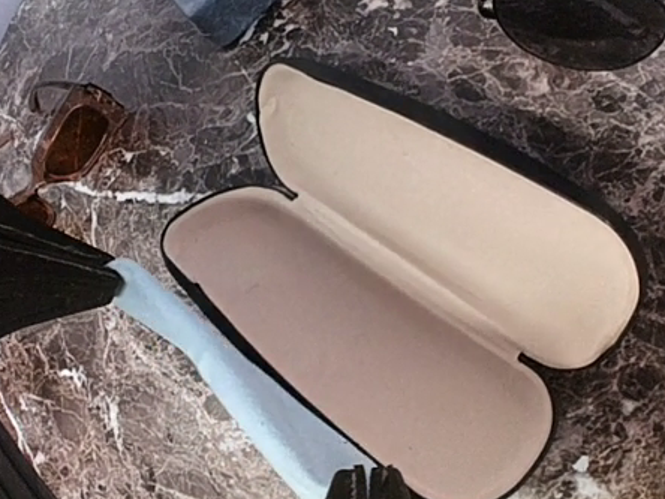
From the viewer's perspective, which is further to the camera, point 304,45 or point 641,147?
point 304,45

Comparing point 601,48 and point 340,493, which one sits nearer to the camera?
point 340,493

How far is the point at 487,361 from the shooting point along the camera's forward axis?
6.26 inches

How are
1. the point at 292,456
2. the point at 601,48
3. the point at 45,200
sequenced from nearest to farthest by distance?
the point at 292,456
the point at 601,48
the point at 45,200

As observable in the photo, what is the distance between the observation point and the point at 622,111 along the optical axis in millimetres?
163

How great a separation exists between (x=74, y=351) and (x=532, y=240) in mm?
266

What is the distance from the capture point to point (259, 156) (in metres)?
0.239

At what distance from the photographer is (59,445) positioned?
0.905ft

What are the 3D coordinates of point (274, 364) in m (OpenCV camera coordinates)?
(-0.018, 0.035, 0.154)

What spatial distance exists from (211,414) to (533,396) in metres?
0.142

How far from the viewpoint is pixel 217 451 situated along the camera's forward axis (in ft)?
0.714

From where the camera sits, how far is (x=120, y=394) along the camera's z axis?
255mm

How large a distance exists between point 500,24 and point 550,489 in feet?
0.581

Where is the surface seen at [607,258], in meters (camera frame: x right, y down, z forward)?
(0.070, 0.003, 0.118)

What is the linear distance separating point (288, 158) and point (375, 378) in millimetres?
100

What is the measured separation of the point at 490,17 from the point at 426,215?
93 millimetres

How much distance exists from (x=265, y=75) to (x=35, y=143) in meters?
0.277

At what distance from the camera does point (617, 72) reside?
0.166m

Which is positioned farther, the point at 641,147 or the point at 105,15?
the point at 105,15

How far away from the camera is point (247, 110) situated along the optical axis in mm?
250

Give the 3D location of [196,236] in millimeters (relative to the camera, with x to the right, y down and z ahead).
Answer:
(-53, -5, 196)

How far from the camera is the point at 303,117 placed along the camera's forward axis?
0.189m

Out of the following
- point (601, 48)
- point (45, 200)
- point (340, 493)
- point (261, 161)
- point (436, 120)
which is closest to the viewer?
point (340, 493)
